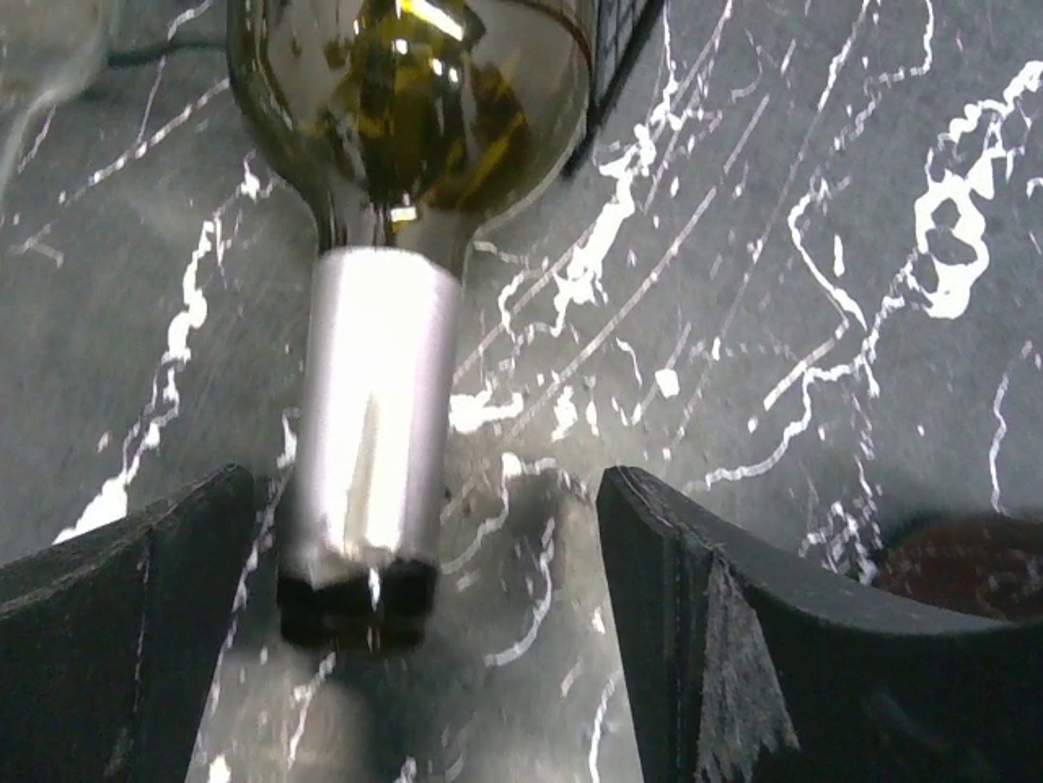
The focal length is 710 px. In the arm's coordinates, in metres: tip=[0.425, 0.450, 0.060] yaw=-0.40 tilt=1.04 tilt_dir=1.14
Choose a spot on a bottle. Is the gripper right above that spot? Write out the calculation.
Bottle: pixel (413, 98)
Going straight down, the gripper lands at: (426, 482)
Error right in the picture ≈ -0.003 m
Error up in the picture ≈ 0.067 m
Picture right, in the arm's axes = (cos(yaw), sin(yaw)) = (cos(-0.40), sin(-0.40)) = (0.921, -0.389)
Picture up, in the arm's axes = (-sin(yaw), cos(yaw)) = (0.389, 0.921)
Move = error right · picture right + error up · picture up = -0.003 · (0.921, -0.389) + 0.067 · (0.389, 0.921) = (0.023, 0.063) m
Goal = tip + move = (0.425, 0.450) + (0.023, 0.063) = (0.448, 0.513) m
Distance to move = √(0.023² + 0.063²) = 0.067 m
Lined up (within 0.02 m)? 0.067 ≥ 0.02, so no
